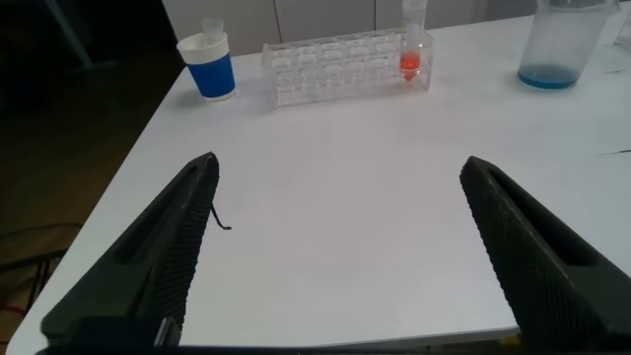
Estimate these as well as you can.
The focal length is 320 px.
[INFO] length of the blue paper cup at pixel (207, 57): 10.5 cm
